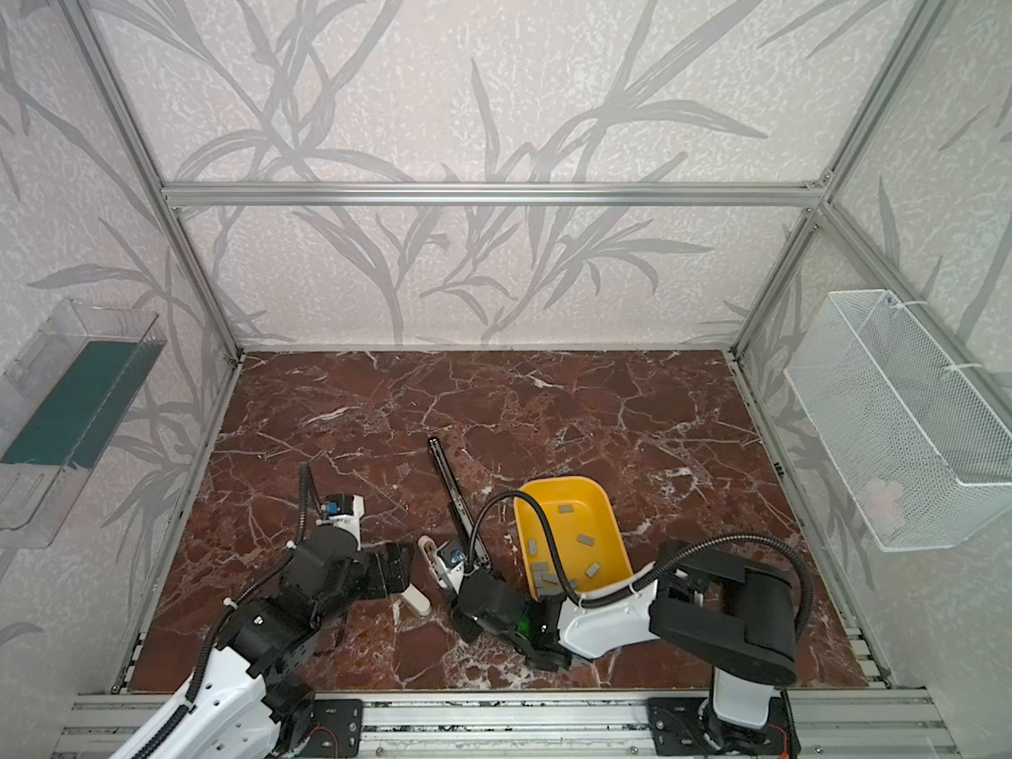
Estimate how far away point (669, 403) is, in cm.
114.9
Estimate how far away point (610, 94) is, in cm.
86.2
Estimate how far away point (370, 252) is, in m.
1.08
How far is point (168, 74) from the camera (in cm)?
82.3
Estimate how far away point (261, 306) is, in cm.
118.3
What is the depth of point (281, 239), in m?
1.06
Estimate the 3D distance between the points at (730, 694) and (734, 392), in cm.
72.4
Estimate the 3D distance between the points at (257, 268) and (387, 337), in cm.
31.8
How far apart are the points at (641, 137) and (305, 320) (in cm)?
78.3
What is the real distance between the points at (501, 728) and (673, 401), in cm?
72.8
